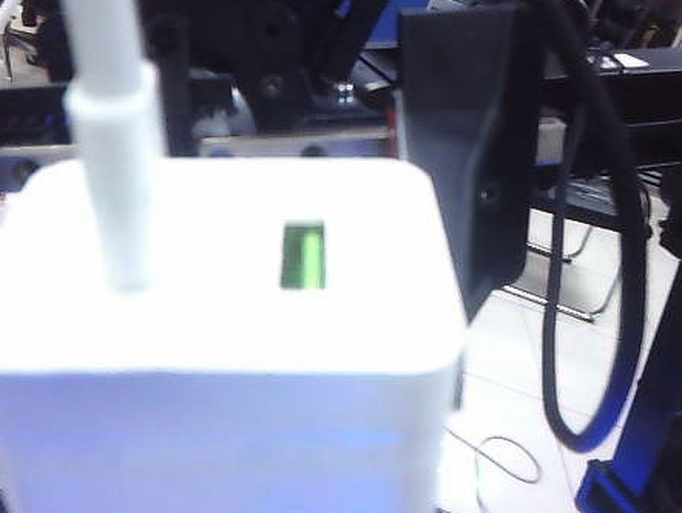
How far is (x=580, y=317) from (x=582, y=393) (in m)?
0.44

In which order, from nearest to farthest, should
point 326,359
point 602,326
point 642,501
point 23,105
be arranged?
1. point 326,359
2. point 23,105
3. point 642,501
4. point 602,326

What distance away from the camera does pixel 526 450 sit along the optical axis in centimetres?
168.9

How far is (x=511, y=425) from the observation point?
1.75 m

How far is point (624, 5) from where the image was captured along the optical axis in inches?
120.19

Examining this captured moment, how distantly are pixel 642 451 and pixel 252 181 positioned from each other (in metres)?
0.42

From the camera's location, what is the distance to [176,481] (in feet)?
0.20

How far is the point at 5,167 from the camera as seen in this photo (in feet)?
0.47

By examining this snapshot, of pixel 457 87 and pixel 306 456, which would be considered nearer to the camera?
pixel 306 456

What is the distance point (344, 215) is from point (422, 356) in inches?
0.60

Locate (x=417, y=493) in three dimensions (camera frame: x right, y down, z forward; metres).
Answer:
(0.007, 0.021, 0.065)

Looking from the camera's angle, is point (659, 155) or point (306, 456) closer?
point (306, 456)

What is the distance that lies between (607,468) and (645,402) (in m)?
0.08

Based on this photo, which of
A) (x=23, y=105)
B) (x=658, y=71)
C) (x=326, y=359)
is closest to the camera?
(x=326, y=359)

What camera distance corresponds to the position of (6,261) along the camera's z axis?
2.27 inches

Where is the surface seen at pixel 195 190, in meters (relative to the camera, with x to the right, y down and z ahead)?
(-0.014, -0.006, 0.066)

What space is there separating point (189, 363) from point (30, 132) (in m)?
0.11

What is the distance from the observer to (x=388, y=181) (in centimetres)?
6.7

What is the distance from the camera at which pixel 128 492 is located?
0.06 metres

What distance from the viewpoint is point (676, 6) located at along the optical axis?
3.00 m

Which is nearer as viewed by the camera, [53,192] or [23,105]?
[53,192]

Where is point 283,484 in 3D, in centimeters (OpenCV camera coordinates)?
(-0.5, 2.0, 6.2)
